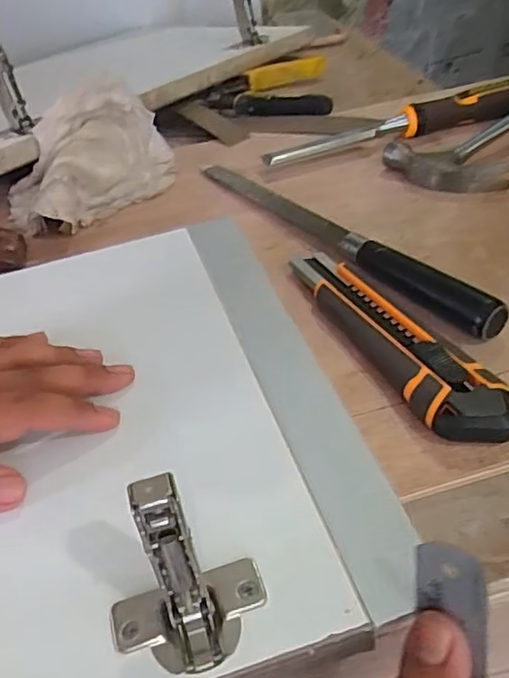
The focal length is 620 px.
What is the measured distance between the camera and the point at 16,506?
0.940 ft

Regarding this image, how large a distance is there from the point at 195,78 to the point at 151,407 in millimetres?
463

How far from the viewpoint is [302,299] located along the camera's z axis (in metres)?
0.428

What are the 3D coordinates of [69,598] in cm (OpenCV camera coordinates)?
(-7.7, 10.8, 25.2)

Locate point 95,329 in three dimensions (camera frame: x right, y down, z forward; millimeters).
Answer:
(-100, -6, 384)

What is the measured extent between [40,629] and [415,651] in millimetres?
146

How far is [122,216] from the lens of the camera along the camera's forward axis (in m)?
0.537

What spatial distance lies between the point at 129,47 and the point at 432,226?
61.9 cm

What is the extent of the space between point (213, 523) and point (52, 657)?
0.083m

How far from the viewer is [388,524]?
0.864 ft

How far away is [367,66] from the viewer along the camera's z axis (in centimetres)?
81.4

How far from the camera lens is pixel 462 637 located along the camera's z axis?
0.222 metres

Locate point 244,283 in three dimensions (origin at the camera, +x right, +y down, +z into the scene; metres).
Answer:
(-0.007, -0.038, 0.422)

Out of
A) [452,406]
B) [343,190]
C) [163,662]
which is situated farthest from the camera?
[343,190]

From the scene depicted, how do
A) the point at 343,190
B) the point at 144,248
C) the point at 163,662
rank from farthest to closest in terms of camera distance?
the point at 343,190, the point at 144,248, the point at 163,662

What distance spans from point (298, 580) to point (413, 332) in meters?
0.177

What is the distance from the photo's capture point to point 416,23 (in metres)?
2.331

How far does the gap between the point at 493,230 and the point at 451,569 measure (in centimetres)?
30.9

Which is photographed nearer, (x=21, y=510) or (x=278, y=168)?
(x=21, y=510)

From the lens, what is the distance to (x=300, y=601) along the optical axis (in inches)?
9.63

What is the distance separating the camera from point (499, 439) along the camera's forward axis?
12.26 inches

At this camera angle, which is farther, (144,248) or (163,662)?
(144,248)

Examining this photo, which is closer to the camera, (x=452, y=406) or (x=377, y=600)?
(x=377, y=600)
